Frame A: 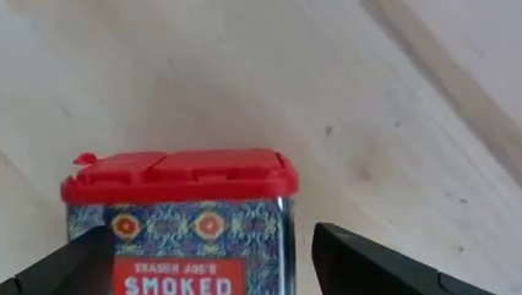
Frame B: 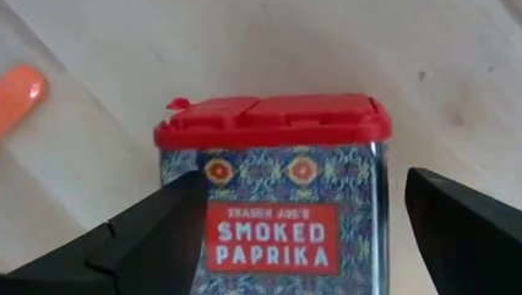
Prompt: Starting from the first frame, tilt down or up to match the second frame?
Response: Down

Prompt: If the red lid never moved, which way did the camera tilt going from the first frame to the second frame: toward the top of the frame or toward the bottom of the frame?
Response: Toward the bottom of the frame

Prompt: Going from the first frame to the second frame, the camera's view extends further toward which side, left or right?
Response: Left

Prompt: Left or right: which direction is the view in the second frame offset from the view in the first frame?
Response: Left

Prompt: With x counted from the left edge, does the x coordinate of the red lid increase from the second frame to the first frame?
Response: No

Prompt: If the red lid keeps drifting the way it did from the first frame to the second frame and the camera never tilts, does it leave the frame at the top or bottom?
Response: Top

